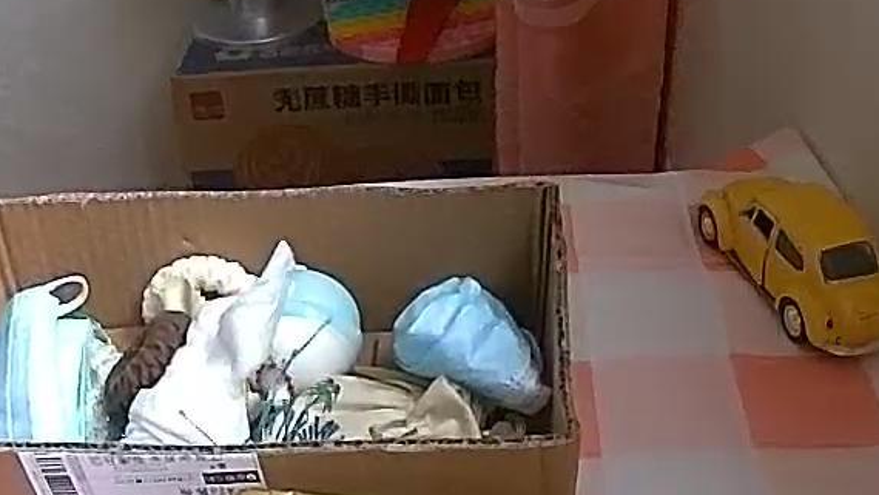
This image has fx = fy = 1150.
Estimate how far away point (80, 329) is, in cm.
38.6
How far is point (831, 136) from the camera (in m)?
0.572
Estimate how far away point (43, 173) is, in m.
1.360
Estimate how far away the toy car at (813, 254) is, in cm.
48.5
